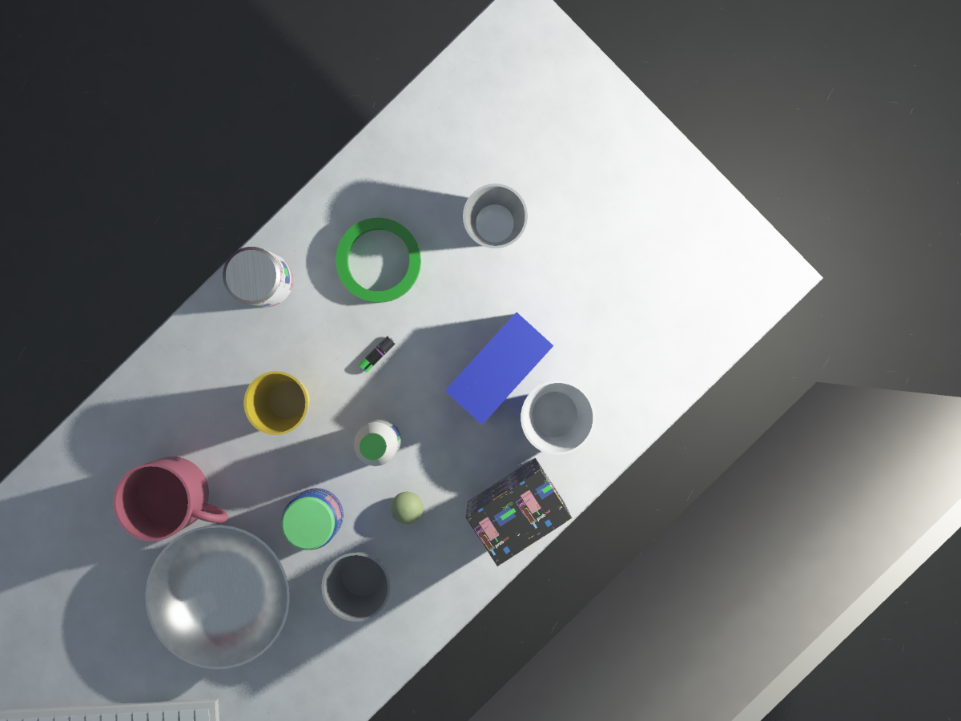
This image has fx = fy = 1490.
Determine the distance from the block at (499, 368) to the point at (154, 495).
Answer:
1.5 feet
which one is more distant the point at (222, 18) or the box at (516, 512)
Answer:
The point at (222, 18)
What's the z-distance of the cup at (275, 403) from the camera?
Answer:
6.0 feet
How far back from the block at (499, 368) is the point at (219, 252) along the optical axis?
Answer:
2.7 feet
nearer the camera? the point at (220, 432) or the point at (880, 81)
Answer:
The point at (220, 432)
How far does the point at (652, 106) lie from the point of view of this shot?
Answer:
6.0 feet
